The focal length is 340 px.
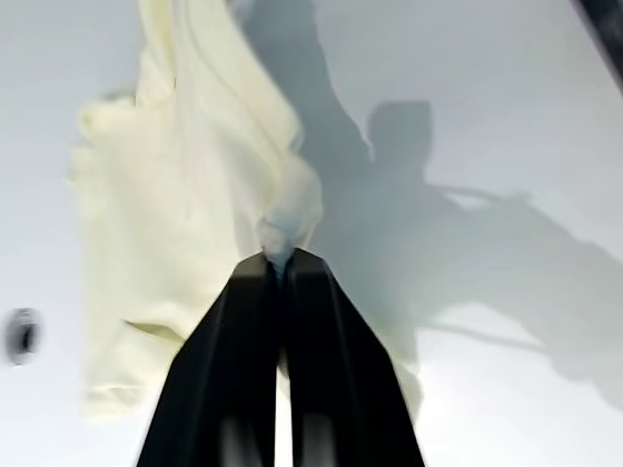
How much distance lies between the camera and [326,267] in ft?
0.259

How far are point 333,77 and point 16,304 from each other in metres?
0.384

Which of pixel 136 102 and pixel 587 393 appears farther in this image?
pixel 136 102

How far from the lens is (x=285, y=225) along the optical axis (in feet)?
0.304

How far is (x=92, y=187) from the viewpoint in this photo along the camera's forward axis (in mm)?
305

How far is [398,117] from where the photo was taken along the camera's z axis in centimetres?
25.1

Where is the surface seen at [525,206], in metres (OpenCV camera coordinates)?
(0.139, -0.017, 0.223)

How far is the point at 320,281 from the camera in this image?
7.4cm

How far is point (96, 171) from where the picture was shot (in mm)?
306

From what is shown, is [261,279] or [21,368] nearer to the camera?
[261,279]

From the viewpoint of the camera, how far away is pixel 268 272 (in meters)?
0.077

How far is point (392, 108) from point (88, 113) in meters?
0.265

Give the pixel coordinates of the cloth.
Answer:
[196, 194]

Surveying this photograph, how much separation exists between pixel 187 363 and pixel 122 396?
0.247 m

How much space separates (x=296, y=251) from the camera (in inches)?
3.37

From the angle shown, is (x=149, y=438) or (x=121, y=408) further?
(x=121, y=408)

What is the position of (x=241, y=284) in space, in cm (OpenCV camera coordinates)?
(-1.5, 1.1, 7.2)

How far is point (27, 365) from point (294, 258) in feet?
1.270
